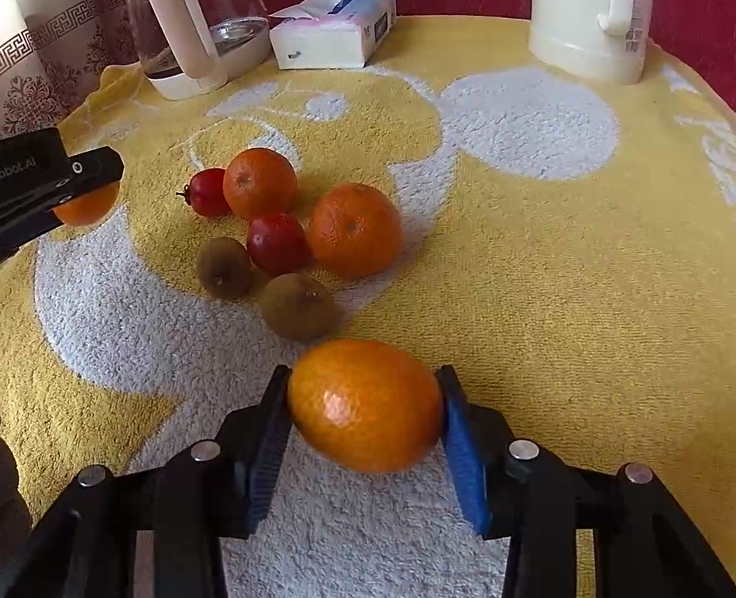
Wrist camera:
Give me the direct distance from the spot at pixel 595,500 to the spot at pixel 529,55. Measure in centimetres.

38.3 cm.

Compute the depth of the spot at pixel 512,407 in camera coordinates. Measure in centimetres.

13.3 cm.

Distance from camera: which is greater, the spot at pixel 78,19 or the spot at pixel 606,0?

The spot at pixel 78,19.

Give me the depth of the spot at pixel 583,550. Measure in centimetres.

9.7 cm.

How far is the spot at pixel 595,500 from where the picture was taken, in centimetres?

6.5 cm.

